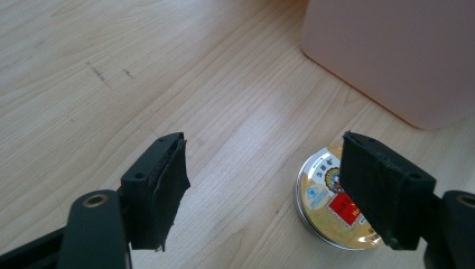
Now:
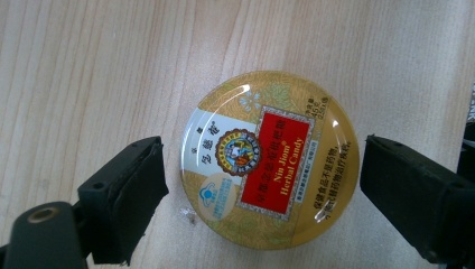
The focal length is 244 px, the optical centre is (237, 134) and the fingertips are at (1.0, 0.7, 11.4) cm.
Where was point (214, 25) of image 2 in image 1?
[337, 117]
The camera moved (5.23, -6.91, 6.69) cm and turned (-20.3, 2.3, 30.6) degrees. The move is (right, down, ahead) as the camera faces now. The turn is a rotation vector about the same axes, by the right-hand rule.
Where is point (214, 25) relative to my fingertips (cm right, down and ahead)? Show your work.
Same point in image 1: (337, 117)
Lens distortion: small
With the camera's turn undone = (337, 117) rotated by (20.3, -2.3, -30.6) degrees = (289, -25)
Shift in x = 289 - 214 = 75 px
Pixels from centre = 289 - 237 = 52 px
Depth = (focal length * move right - pixels from centre * move ahead) / shift = (244 * 5.23 - 52 * 6.69) / 75 = (1276.12 - 347.88) / 75 = 928.24 / 75 = 12.4 cm
Right of the camera = (x - centre x) * depth / focal length = (214 - 237) * 12.4 / 244 = -1.2 cm
Down from the camera = (y - centre y) * depth / focal length = (25 - 134) * 12.4 / 244 = -5.5 cm
From the fingertips = (right, down, depth) - fingertips = (-1.2, -5.5, 12.4) - (1.0, 0.7, 11.4) = (-2.2, -6.2, 1.0) cm
Between the fingers? no
